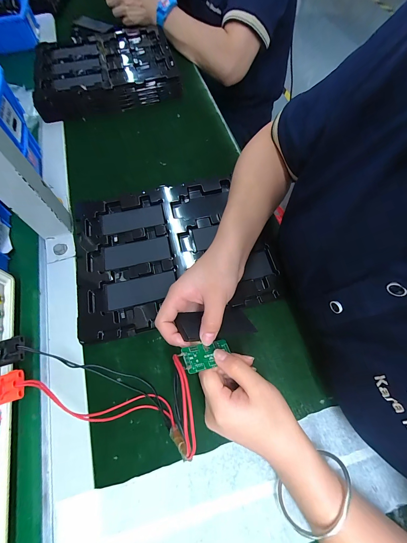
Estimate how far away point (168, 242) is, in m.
0.345
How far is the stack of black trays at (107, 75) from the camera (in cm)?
52.3
